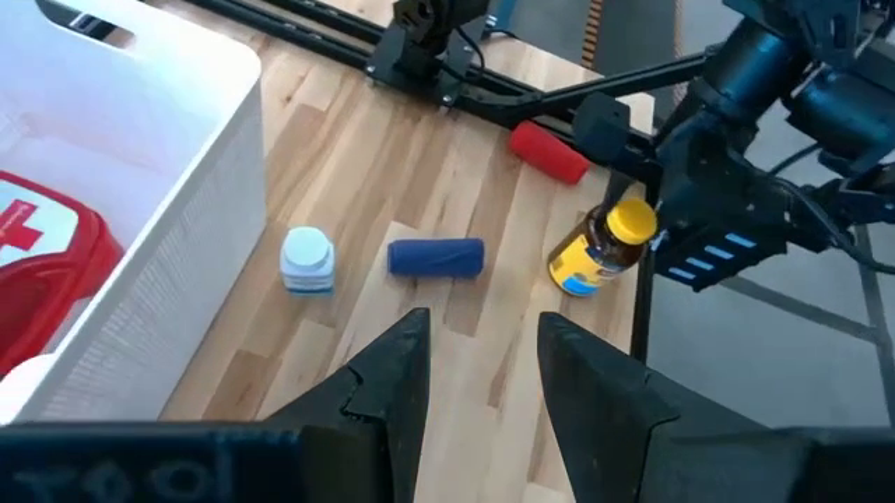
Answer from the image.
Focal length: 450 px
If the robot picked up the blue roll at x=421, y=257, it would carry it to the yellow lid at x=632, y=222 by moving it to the right in the frame.
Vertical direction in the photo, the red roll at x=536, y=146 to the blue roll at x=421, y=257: down.
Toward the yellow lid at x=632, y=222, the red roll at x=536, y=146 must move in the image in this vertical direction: down.
